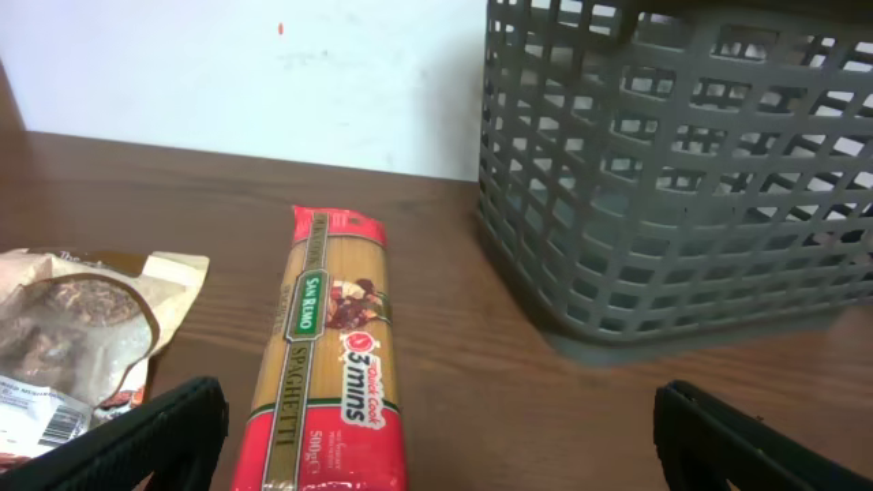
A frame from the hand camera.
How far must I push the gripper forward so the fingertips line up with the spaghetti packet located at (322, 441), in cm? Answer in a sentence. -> The forward distance from the fingertips along the gripper's axis to the spaghetti packet located at (322, 441) is 9.0 centimeters.
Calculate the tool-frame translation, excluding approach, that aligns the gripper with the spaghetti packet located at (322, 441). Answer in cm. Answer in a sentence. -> In gripper coordinates, pointing the fingers straight at the spaghetti packet located at (322, 441) calls for a shift of 6.0 centimeters to the left and 11.9 centimeters down.
